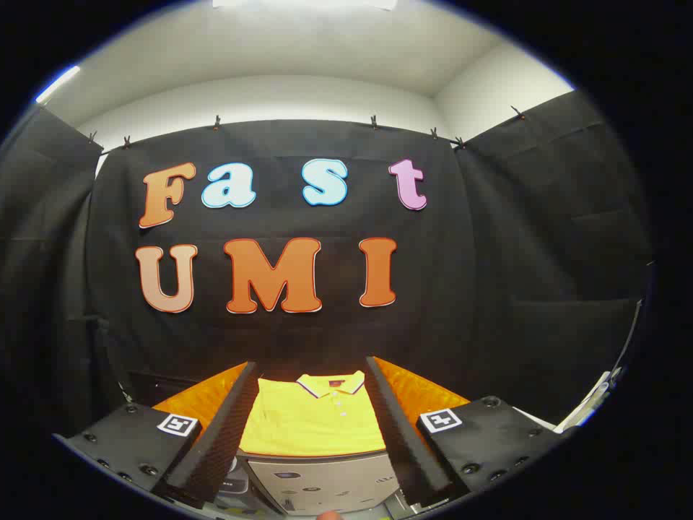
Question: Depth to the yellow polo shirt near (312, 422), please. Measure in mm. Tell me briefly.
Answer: That's 376 millimetres.

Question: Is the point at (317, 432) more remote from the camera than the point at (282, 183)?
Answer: No.

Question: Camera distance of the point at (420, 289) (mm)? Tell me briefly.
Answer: About 1061 millimetres from the camera.

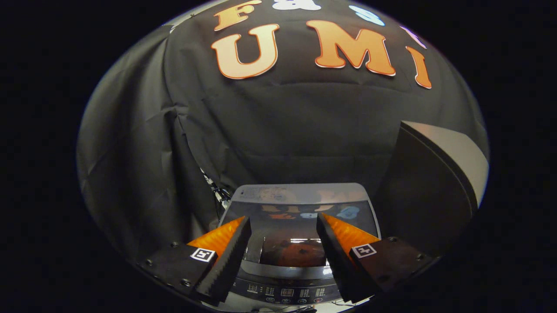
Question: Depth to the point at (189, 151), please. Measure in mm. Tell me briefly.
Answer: That's 687 millimetres.

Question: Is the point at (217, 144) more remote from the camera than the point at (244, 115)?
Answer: Yes.

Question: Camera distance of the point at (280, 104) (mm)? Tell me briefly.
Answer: About 550 millimetres from the camera.

